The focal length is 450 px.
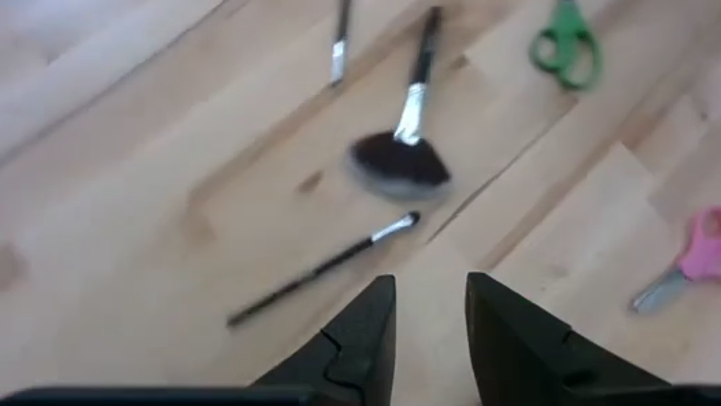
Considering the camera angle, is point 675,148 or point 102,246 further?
point 675,148

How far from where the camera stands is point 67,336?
0.275 m

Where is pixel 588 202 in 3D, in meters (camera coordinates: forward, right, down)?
(0.315, 0.168, -0.001)

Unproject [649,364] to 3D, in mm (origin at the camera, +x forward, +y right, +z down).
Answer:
(287, 198, 111)

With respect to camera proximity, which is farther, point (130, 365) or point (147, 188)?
point (147, 188)

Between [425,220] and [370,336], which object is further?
[425,220]

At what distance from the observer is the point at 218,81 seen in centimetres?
32.1

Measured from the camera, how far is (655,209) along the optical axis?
0.316m

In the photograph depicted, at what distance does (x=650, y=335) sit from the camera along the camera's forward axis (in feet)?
0.958

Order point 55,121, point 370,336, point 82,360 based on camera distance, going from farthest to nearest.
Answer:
point 55,121 > point 82,360 > point 370,336

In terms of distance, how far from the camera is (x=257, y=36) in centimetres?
33.2

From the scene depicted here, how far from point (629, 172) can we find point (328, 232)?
0.231m

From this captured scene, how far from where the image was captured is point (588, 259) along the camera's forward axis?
0.996 ft

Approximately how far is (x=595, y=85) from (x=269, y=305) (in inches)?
11.62

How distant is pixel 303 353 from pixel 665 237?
0.338 meters

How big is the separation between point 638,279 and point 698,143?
0.127 metres

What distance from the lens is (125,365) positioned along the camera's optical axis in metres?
0.272

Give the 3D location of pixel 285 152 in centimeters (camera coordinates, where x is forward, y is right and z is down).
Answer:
(31.1, -5.1, -3.4)

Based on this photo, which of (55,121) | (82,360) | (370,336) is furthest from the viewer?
(55,121)

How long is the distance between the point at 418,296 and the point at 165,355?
16.1 centimetres

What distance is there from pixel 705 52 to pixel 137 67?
44.7cm

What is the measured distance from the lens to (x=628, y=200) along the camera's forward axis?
31.7cm

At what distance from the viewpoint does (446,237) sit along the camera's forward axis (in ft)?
0.991
